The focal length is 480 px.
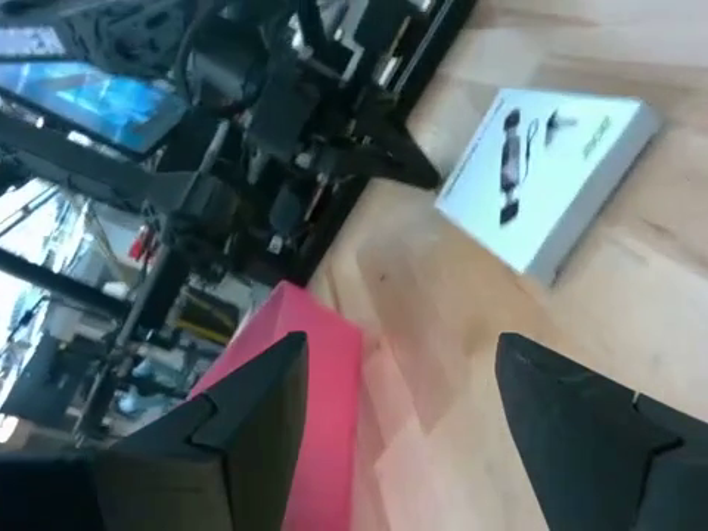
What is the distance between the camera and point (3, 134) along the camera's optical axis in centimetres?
44.1

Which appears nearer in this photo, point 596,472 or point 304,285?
point 596,472

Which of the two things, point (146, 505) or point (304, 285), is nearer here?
point (146, 505)

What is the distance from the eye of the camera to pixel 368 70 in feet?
1.077

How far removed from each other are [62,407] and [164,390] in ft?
2.729

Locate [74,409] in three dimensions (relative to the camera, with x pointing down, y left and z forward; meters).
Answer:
(1.142, 2.218, 3.783)

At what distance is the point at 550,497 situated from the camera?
3.24 inches

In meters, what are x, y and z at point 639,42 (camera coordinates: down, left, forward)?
(-0.106, -0.136, 0.224)

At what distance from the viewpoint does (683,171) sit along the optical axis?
175 millimetres

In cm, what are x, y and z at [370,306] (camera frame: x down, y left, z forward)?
(3.1, -1.3, 36.9)

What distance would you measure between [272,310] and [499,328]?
0.633ft

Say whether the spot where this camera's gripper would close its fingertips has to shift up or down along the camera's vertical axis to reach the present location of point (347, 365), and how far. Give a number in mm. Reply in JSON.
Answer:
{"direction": "down", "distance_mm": 50}

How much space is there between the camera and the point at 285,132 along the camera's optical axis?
0.995 ft

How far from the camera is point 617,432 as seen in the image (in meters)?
0.064

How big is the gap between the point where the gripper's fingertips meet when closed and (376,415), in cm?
19.9

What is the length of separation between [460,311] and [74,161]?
40.2 cm

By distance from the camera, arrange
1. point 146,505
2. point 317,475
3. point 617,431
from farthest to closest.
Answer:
point 317,475, point 617,431, point 146,505

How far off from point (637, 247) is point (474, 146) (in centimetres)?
13.5

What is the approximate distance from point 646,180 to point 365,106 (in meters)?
0.193

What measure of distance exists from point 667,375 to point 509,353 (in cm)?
8.6

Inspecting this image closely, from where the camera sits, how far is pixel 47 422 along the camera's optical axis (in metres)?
3.697

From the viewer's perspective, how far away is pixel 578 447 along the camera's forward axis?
73mm

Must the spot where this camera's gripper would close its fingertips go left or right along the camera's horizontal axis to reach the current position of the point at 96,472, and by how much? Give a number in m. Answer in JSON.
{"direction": "left", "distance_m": 0.031}

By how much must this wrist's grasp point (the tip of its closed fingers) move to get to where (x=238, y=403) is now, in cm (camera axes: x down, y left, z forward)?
(0.0, 2.9, -3.9)

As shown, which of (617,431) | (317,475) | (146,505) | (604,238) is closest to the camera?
(146,505)

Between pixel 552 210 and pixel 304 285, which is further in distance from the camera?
pixel 304 285

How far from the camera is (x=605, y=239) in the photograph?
0.194 metres
